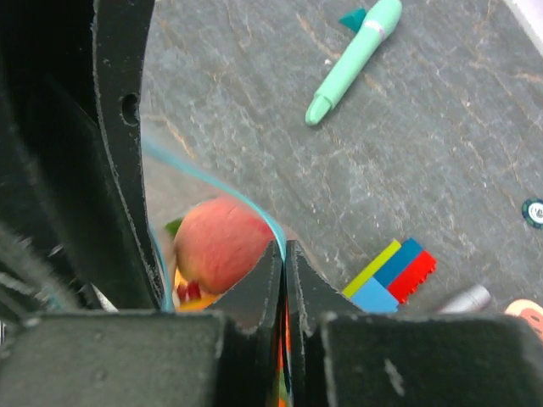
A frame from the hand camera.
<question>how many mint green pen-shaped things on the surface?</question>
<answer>just one</answer>
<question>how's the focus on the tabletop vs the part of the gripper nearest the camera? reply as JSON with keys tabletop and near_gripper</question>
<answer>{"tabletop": "fairly sharp", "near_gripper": "blurry"}</answer>
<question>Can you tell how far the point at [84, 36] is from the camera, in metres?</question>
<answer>0.095 m</answer>
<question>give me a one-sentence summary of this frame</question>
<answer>A black gripper is over a blue-rimmed container with a reddish fruit-like item in it, on a grey marbled surface with a mint green pen-shaped object, a multicoloured block and a few other small items around.</answer>
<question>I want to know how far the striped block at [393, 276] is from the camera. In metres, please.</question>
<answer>0.380 m</answer>
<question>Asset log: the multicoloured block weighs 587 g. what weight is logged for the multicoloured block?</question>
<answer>587 g</answer>
